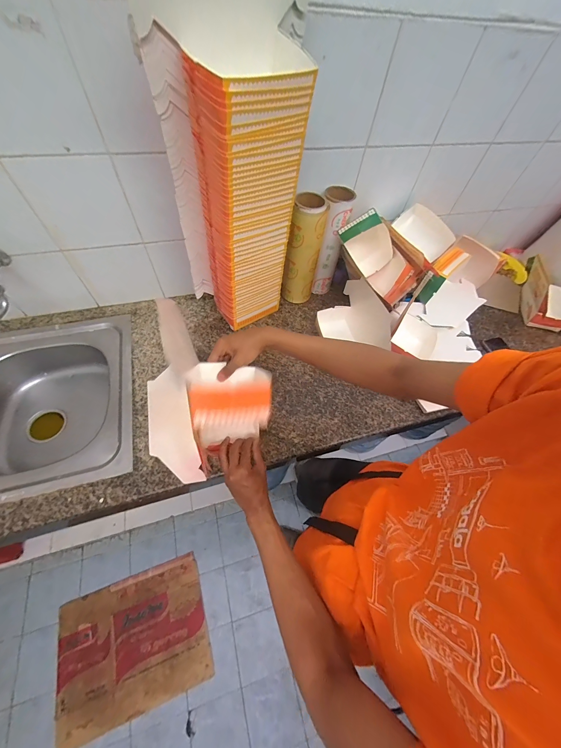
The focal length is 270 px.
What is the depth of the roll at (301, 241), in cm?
81.2
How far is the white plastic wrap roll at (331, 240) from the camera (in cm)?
85.2
